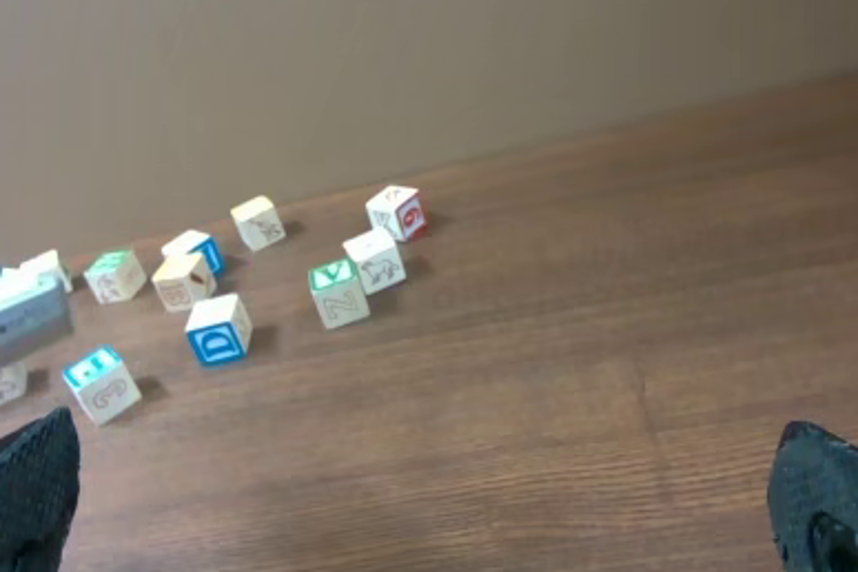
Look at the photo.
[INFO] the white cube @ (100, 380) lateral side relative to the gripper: left
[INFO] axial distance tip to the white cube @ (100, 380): 10.4 inches
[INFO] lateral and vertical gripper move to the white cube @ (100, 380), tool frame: left: 7.6 inches and down: 8.1 inches
